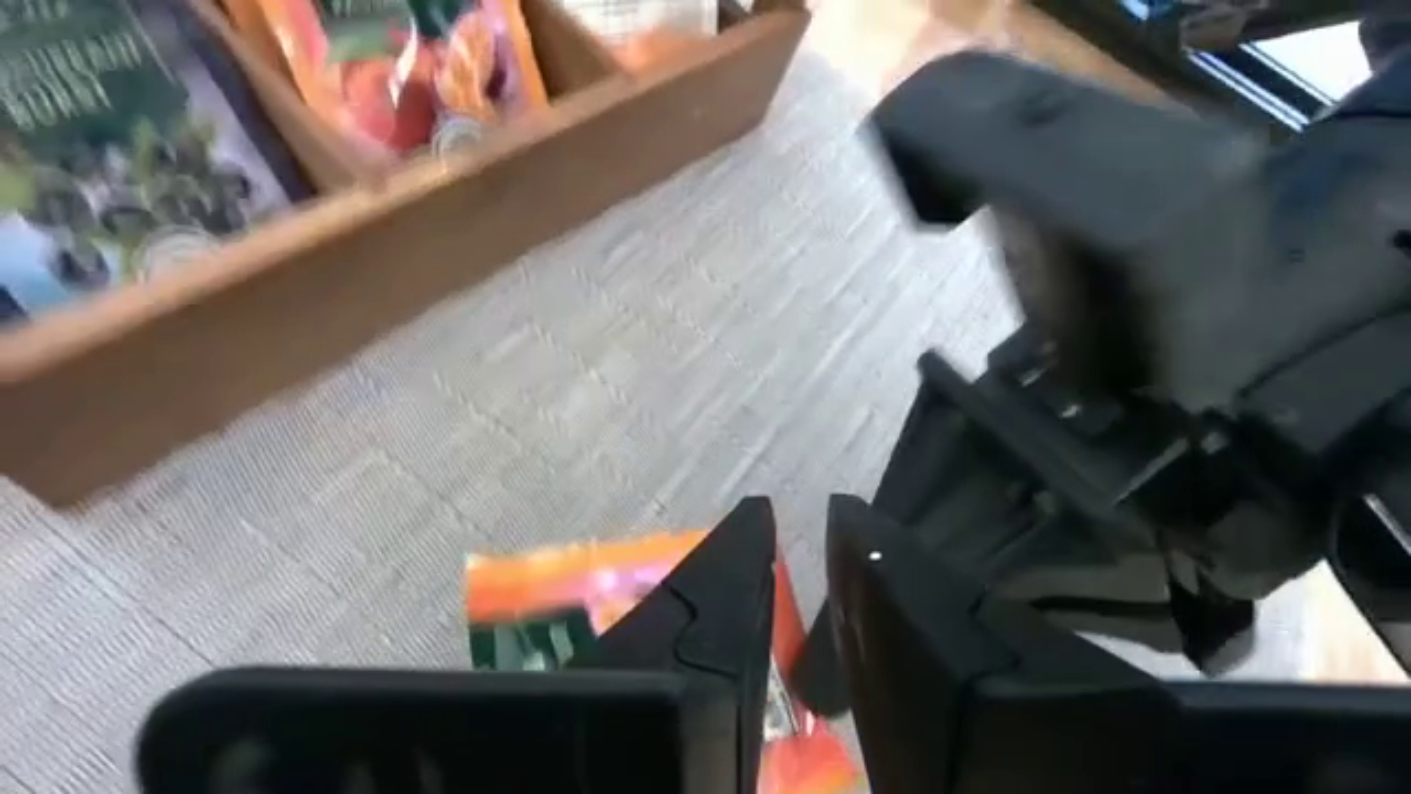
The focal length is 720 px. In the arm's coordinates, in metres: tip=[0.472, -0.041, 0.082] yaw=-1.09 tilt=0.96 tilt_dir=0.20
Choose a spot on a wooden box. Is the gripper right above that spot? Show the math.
Wooden box: at (397, 232)
Spot straight below the gripper: (636, 643)
Offset right in the picture ~ -0.070 m
Offset up in the picture ~ 0.075 m
Picture right, in the arm's axes = (cos(yaw), sin(yaw)) = (cos(-1.09), sin(-1.09)) = (0.462, -0.887)
Picture up, in the arm's axes = (-sin(yaw), cos(yaw)) = (0.887, 0.462)
Move = offset right * picture right + offset up * picture up = -0.070 * (0.462, -0.887) + 0.075 * (0.887, 0.462) = (0.034, 0.097) m
Goal = tip + move = (0.472, -0.041) + (0.034, 0.097) = (0.506, 0.056) m
Distance to move = sqrt(0.034**2 + 0.097**2) = 0.103 m
Lined up (within 0.02 m)? 0.103 >= 0.02, so no
